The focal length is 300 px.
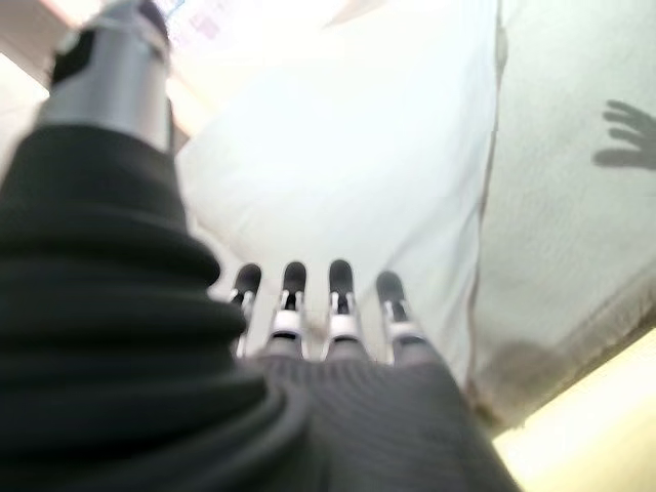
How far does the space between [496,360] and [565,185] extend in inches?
8.91

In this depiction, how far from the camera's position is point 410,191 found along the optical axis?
40.6 centimetres

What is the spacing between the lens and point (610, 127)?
35.7cm

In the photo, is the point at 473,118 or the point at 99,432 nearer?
the point at 99,432

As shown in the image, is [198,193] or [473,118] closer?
[473,118]

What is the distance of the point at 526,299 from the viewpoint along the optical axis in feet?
1.172

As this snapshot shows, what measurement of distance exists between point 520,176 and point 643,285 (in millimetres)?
173

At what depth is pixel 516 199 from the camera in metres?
0.382

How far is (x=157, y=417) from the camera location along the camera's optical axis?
4.8 centimetres

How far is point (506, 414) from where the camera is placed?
40.1cm

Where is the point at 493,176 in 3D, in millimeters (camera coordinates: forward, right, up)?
(387, 243, 92)

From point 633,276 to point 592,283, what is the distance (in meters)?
0.039

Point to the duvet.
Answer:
[338,155]

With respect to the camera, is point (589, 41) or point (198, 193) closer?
point (589, 41)

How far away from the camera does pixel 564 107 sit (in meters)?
0.382

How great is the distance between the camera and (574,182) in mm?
363

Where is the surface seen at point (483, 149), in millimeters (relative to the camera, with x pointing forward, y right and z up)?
(389, 231, 127)

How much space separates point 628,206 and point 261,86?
0.823 meters
